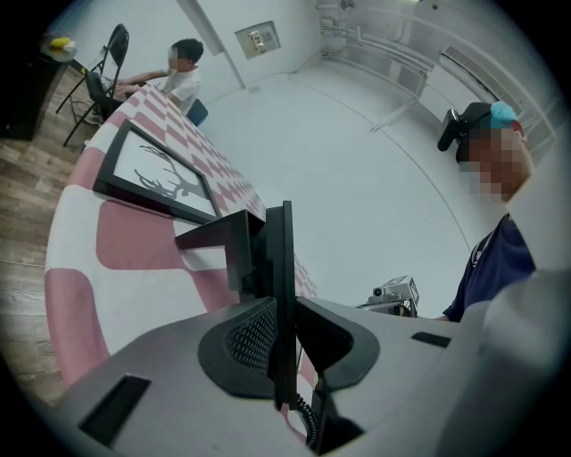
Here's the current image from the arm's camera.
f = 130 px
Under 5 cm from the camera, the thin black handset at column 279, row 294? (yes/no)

No.

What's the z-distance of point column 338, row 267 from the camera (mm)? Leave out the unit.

881

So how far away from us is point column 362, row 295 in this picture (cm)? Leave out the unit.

80.6

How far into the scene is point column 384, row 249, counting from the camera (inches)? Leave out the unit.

32.5

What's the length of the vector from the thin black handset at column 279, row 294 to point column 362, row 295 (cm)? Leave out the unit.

98.5

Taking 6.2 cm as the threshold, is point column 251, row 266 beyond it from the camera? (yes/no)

Yes.

